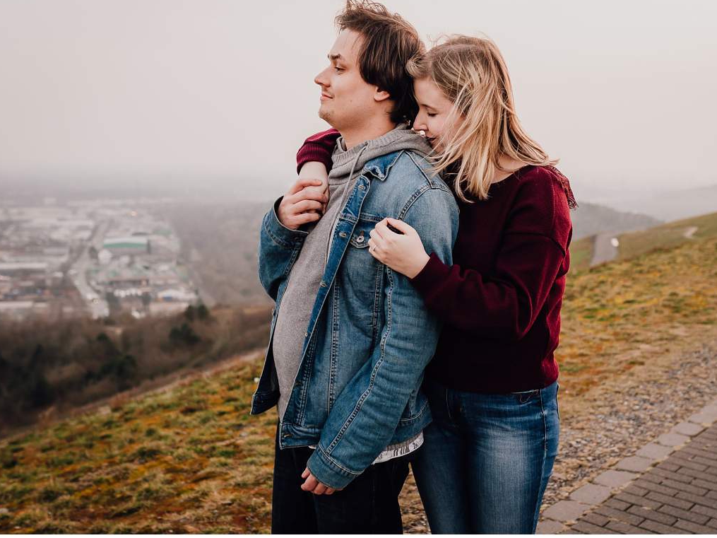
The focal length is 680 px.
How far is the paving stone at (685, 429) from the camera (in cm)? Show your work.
Endpoints: (670, 430), (704, 428)
Real span ≈ 30.1 cm
Apparent span = sqrt((704 - 670)^2 + (430 - 428)^2) = 34 px
Depth = focal length * real span / apparent span = 680 * 30.1 / 34 = 602.0 cm
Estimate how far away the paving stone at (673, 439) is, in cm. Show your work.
Endpoints: (659, 436), (689, 441)
Real span ≈ 25.0 cm
Apparent span = sqrt((689 - 659)^2 + (441 - 436)^2) = 30 px
Depth = focal length * real span / apparent span = 680 * 25.0 / 30 = 566.7 cm
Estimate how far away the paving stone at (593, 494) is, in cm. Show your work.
Endpoints: (572, 492), (607, 498)
Real span ≈ 24.3 cm
Apparent span = sqrt((607 - 572)^2 + (498 - 492)^2) = 36 px
Depth = focal length * real span / apparent span = 680 * 24.3 / 36 = 459.0 cm
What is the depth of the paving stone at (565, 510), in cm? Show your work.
Endpoints: (542, 514), (589, 508)
Real span ≈ 30.5 cm
Apparent span = sqrt((589 - 542)^2 + (514 - 508)^2) = 47 px
Depth = focal length * real span / apparent span = 680 * 30.5 / 47 = 441.3 cm
